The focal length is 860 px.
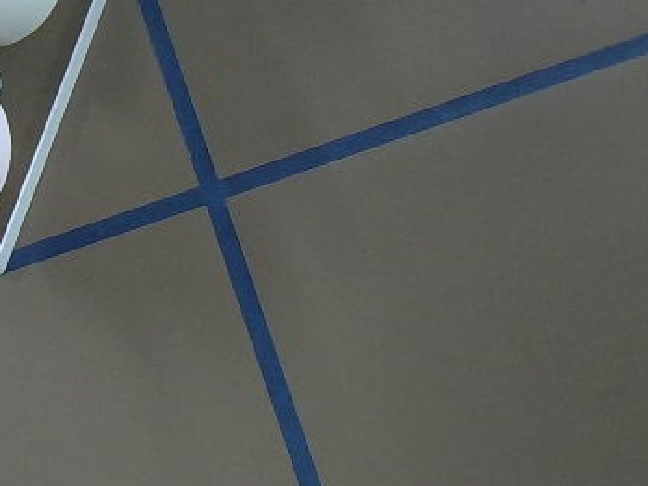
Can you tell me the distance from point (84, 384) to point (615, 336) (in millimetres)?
254

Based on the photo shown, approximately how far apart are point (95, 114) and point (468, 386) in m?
0.226

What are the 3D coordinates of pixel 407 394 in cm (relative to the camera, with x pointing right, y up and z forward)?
(3.9, -7.2, 41.1)

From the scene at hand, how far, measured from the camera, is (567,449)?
1.343 feet

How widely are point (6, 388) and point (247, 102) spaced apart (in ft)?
0.598

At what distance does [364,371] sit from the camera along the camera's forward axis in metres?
0.412

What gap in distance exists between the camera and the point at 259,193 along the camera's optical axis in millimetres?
422

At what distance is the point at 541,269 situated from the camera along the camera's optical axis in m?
0.420

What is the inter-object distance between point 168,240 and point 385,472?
15.2cm

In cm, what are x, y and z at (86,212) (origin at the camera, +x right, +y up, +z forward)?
(-11.7, 1.5, 41.9)

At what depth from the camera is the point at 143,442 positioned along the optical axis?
0.406m

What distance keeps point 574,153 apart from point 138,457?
0.256m

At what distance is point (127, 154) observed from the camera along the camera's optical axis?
424mm

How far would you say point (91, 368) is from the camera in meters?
0.410

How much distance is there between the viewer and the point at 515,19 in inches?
17.14

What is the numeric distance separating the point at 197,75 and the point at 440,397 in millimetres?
197

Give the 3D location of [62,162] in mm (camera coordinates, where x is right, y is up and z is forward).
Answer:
(-130, 40, 422)

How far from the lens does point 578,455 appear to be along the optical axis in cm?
40.9
